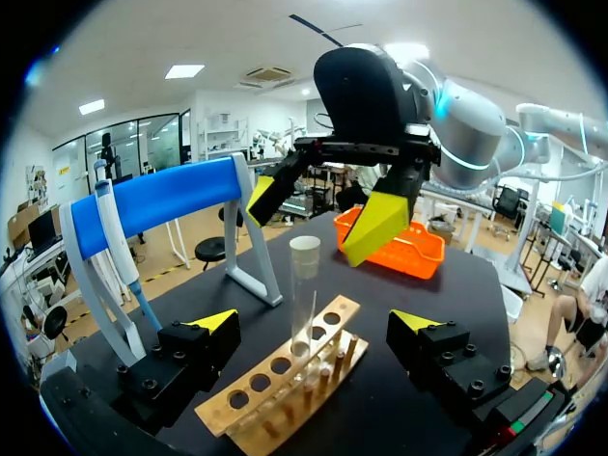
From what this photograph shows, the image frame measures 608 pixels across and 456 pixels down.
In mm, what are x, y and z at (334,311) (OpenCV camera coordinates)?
(39, 109, 249)

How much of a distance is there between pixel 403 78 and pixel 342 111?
83 millimetres

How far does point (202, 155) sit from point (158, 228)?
222.4 centimetres

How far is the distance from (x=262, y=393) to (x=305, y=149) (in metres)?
0.24

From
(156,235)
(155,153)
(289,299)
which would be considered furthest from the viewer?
(155,153)

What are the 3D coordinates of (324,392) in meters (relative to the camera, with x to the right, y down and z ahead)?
(0.024, 0.208, 0.196)

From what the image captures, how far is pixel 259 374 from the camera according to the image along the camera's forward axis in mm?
165

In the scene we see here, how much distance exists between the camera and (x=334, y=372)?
21.2 cm

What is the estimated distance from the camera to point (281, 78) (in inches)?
141.15

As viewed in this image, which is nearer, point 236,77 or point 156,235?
point 156,235

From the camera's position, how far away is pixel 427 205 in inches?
62.20

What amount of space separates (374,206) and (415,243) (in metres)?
0.52

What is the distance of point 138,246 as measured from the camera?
212.9cm

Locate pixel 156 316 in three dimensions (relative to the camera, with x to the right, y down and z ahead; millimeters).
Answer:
(-304, 175, 310)

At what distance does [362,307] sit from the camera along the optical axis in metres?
0.36

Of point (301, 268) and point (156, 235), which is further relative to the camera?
point (156, 235)

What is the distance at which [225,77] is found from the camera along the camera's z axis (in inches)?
121.73

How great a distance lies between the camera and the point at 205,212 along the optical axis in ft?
10.55

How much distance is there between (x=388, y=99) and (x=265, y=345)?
349mm

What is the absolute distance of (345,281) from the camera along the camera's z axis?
1.432 ft

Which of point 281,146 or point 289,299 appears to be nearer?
point 289,299

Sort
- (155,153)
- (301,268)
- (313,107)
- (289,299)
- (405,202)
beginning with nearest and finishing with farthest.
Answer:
(405,202) → (301,268) → (289,299) → (155,153) → (313,107)

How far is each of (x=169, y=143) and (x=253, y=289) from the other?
6.00 meters
